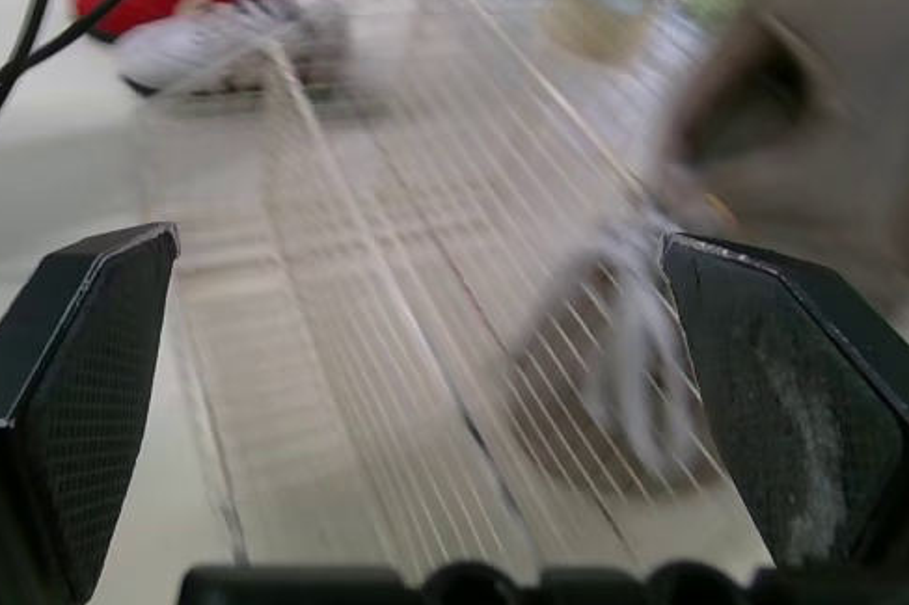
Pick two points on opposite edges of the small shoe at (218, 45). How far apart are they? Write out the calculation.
Physical size ≈ 15.1 cm
Edge pixels: (120, 54), (346, 35)
Size in pixels = sqrt((346 - 120)^2 + (54 - 35)^2) = 227 px
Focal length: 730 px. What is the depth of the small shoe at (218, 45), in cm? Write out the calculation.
Depth = focal length * physical size / size in pixels = 730 * 15.1 / 227 = 48.6 cm
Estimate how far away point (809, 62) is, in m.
0.155
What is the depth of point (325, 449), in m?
0.324
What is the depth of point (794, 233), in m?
0.173
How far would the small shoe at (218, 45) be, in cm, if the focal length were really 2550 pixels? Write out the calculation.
Depth = focal length * physical size / size in pixels = 2550 * 15.1 / 227 = 169.6 cm
